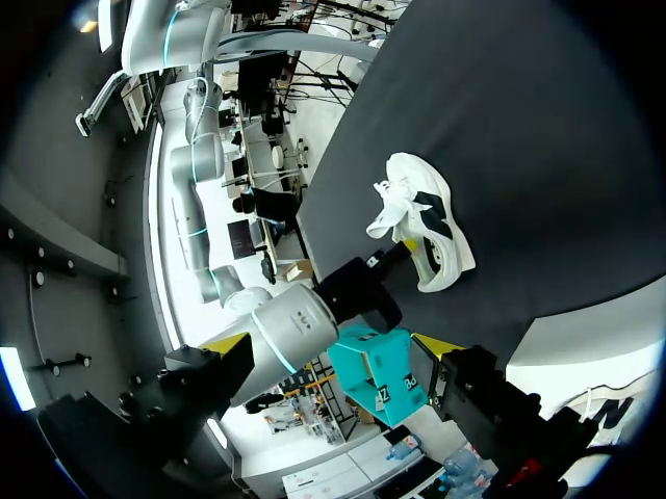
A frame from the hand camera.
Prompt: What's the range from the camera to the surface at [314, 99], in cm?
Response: I'd estimate 220.1 cm.

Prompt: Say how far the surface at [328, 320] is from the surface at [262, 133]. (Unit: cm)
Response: About 458.6 cm.

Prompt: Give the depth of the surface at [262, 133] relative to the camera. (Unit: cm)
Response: Somewhere near 381.1 cm.

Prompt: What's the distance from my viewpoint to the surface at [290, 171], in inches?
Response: I'd say 131.3 in.

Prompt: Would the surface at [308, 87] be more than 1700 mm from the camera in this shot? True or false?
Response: True

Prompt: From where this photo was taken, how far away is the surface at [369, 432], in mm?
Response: It's 2567 mm away.

